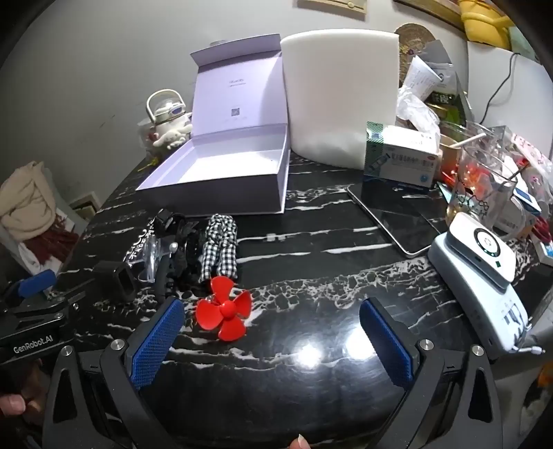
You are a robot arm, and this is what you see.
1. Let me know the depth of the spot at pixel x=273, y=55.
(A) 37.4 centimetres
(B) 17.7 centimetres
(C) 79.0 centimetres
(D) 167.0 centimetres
A
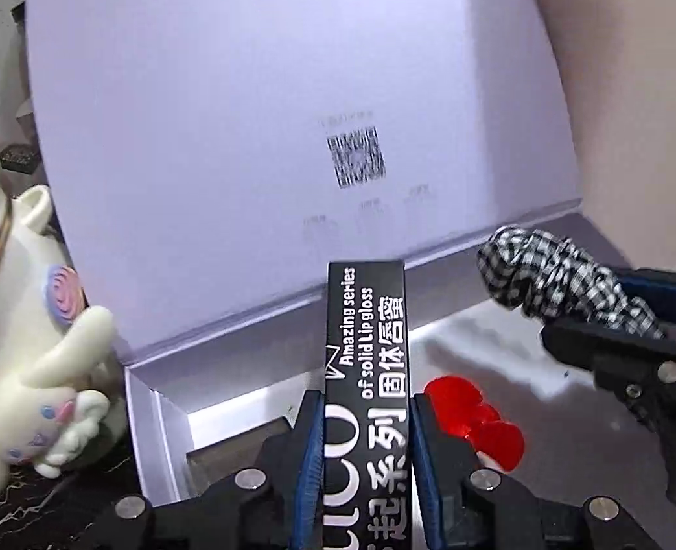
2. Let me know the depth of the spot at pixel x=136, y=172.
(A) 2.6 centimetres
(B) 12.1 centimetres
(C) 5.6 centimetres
B
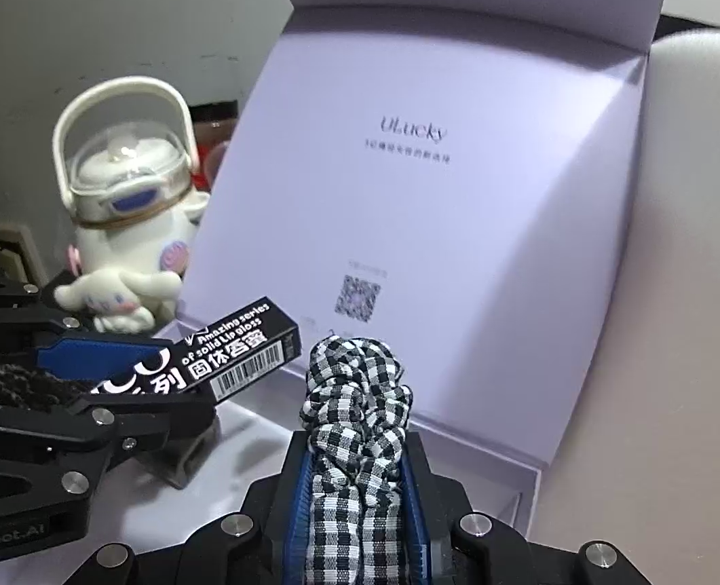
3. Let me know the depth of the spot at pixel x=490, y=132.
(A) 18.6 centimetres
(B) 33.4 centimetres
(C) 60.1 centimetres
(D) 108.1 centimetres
A
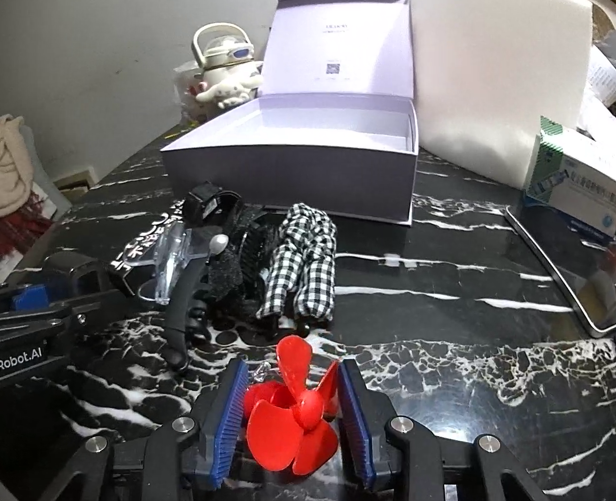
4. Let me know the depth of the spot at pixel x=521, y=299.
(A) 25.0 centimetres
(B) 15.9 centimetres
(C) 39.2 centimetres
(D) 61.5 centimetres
B
